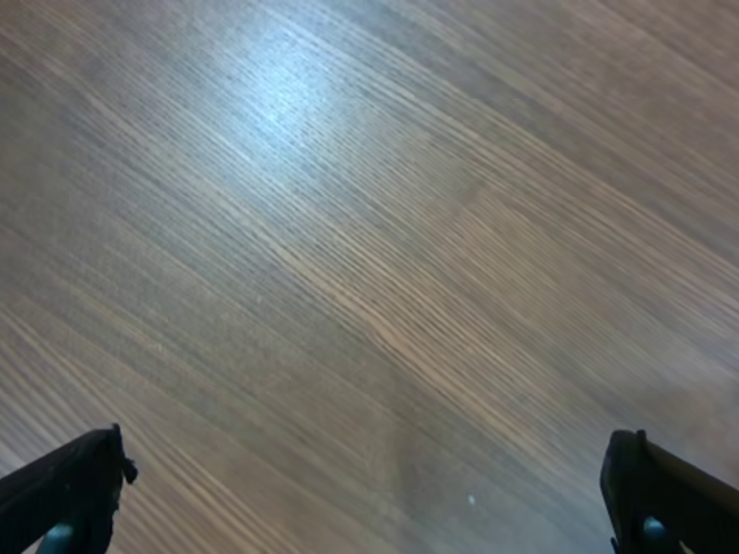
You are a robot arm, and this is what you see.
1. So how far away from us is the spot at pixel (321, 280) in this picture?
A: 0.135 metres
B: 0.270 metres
B
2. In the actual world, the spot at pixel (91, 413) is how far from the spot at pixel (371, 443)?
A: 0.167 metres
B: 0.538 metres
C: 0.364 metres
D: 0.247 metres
A
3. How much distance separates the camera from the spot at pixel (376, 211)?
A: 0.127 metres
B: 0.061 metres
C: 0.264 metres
C
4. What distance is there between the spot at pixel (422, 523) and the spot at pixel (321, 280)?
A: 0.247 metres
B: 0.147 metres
B
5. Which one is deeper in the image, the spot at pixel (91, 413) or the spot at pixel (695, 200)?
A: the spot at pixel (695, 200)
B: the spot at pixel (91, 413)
B
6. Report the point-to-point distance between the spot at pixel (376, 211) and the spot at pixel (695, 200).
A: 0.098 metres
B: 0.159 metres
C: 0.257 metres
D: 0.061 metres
B
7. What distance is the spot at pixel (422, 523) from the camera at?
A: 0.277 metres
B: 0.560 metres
A
